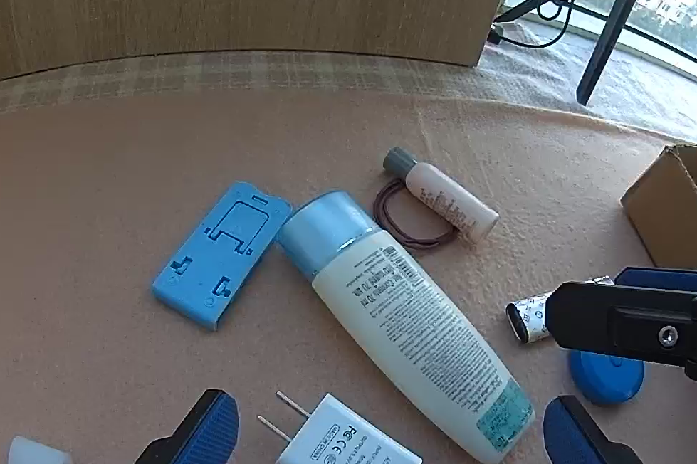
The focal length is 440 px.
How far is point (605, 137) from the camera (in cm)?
34.2
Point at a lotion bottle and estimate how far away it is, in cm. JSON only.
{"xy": [411, 330], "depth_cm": 17.9}
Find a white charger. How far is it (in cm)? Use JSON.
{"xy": [350, 462], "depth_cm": 15.0}
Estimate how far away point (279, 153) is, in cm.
23.9
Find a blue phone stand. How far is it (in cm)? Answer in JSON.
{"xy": [222, 252], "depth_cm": 19.4}
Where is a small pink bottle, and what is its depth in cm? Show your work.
Position in the image: (446, 206)
Opposite edges: (386, 153), (489, 231)
Apparent span = √((489 - 386)² + (231 - 153)²) = 129 px
True span ≈ 7.3 cm
Distance from the camera = focal length × true span / apparent span = 440 × 7.3 / 129 = 24.9 cm
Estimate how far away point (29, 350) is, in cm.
15.0
